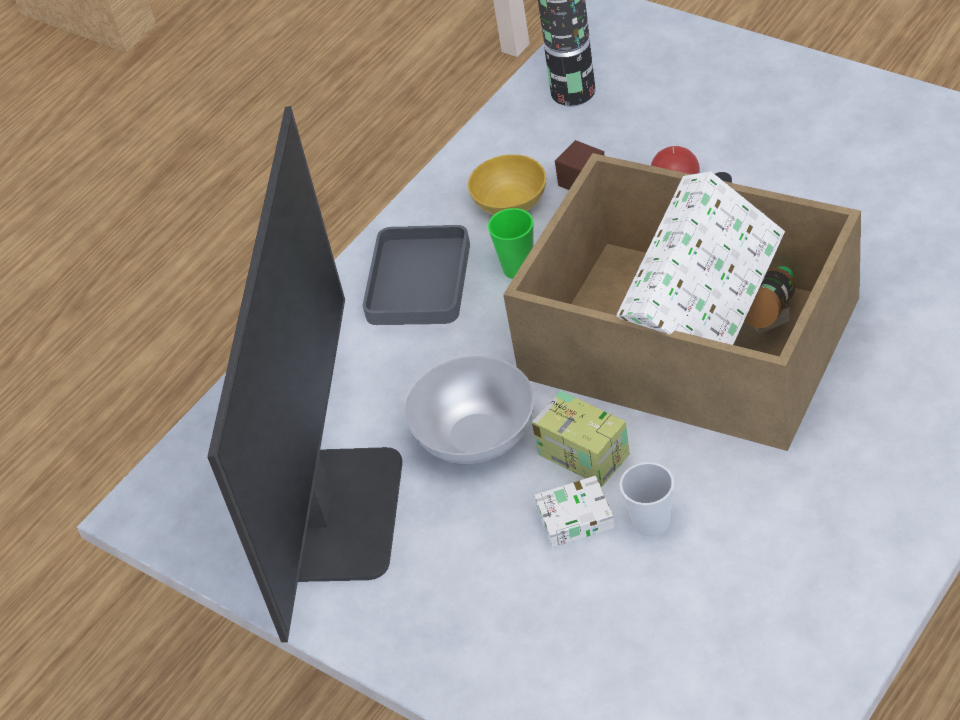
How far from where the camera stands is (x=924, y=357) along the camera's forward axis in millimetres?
2463

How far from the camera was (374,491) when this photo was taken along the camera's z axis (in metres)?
2.43

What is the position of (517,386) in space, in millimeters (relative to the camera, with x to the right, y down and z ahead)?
(52, 37, 2477)

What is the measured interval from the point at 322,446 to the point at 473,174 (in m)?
0.54

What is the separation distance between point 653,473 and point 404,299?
552 mm

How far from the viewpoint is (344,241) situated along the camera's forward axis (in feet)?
12.13

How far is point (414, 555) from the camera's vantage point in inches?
92.80

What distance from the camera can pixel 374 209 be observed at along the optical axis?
3.75 m

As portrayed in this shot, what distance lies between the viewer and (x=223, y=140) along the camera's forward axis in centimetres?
397.8

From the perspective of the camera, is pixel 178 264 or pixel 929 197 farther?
pixel 178 264

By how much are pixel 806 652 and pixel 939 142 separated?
37.36 inches

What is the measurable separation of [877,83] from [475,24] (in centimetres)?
146.5

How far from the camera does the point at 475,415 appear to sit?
2.50 metres

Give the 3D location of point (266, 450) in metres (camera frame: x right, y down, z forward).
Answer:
(-0.248, 0.105, 2.081)

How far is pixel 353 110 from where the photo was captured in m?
3.98

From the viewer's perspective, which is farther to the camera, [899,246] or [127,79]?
[127,79]

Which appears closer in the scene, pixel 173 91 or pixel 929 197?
pixel 929 197
